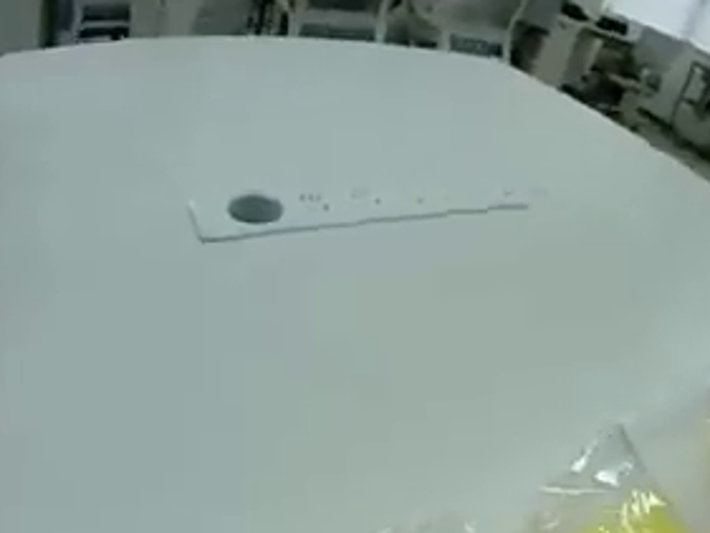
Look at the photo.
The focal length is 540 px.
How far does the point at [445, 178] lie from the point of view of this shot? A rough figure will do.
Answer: Roughly 48 cm
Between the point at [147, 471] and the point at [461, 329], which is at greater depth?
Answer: The point at [461, 329]
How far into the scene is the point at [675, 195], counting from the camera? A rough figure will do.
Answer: Roughly 59 cm
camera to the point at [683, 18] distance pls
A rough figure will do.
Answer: Roughly 401 cm
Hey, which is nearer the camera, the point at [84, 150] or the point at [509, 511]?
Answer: The point at [509, 511]
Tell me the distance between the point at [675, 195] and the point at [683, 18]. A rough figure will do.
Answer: Roughly 488 cm
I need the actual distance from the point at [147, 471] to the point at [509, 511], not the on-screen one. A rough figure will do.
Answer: Roughly 16 cm
